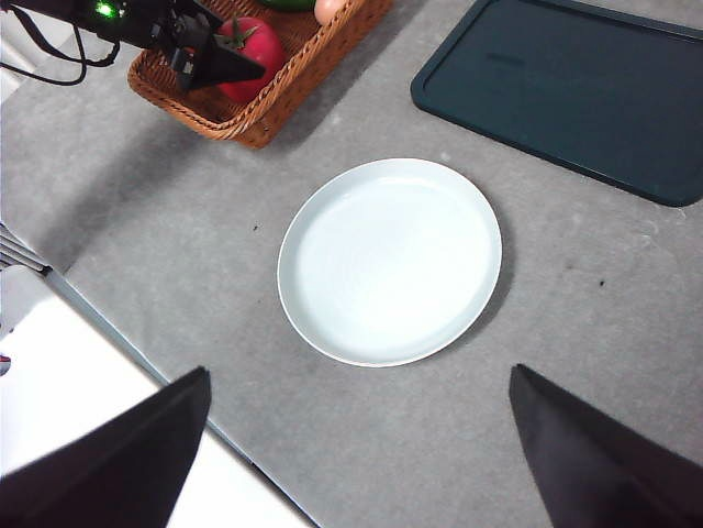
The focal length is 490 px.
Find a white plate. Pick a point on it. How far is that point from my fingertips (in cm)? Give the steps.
Where the fingertips would meet: at (364, 381), depth ≈ 12.3 cm
White plate: at (389, 259), depth ≈ 41.3 cm
Forward = object depth − fingertip depth = 41.3 − 12.3 = 29.0 cm
Right of the fingertips ≈ 2.3 cm
Down from the fingertips ≈ -3.3 cm
Total distance = √(forward² + right² + down²) = √(29.0² + 2.3² + (-3.3)²) = 29.3 cm
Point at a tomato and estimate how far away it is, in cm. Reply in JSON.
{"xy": [255, 39], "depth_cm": 47.5}
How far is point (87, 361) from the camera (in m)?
0.463
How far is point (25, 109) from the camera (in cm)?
67.0
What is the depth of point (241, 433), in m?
0.390
